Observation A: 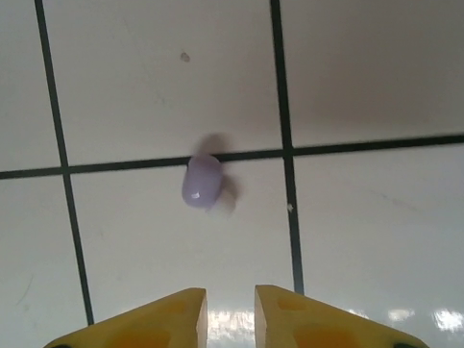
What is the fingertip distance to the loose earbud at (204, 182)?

~2.3 inches

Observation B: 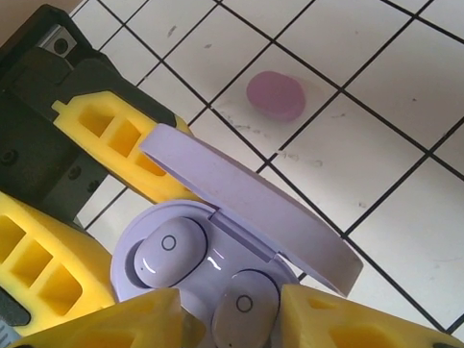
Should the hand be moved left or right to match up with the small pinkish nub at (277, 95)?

right

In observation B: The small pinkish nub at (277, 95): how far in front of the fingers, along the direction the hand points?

~11.4 inches

